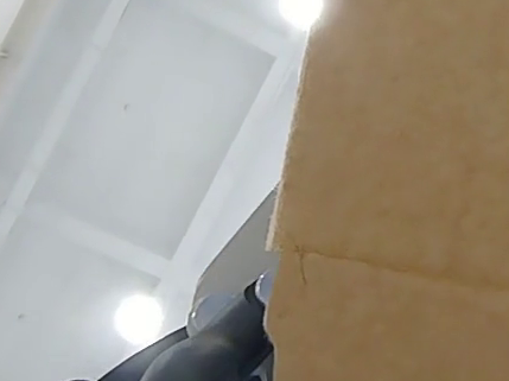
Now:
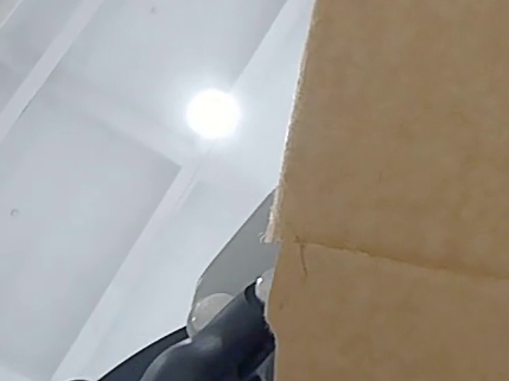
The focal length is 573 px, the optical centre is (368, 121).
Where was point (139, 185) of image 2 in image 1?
[237, 78]
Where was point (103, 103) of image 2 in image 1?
out of view
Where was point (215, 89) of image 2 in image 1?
out of view
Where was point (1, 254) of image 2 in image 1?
[122, 144]
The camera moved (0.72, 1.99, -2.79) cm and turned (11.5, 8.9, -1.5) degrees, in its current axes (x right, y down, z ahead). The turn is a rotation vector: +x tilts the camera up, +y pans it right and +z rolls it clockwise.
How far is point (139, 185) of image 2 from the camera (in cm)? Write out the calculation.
Match in image 1: (237, 78)
Lens distortion: small
With the camera's turn undone = (237, 78) rotated by (-11.5, -8.9, 1.5) degrees = (138, 190)
Shift in y = 190 - 185 = 5 px, too small to triangulate
Depth by eye ≈ 322.5 cm
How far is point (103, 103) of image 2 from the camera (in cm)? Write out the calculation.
Match in image 1: out of view, so can't triangulate
Depth by eye ≈ 314.8 cm
